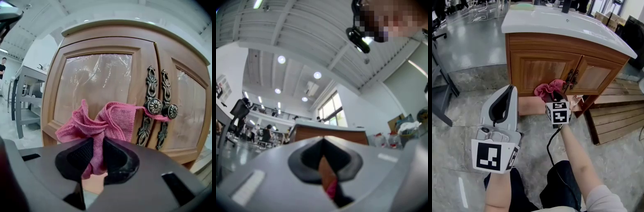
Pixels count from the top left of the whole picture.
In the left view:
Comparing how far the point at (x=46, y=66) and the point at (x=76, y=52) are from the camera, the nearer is the point at (x=76, y=52).
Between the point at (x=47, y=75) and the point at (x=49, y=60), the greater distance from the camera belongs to the point at (x=49, y=60).
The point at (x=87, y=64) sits 13 cm from the camera.
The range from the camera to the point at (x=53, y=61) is 13 cm.
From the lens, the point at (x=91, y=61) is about 13 cm away.
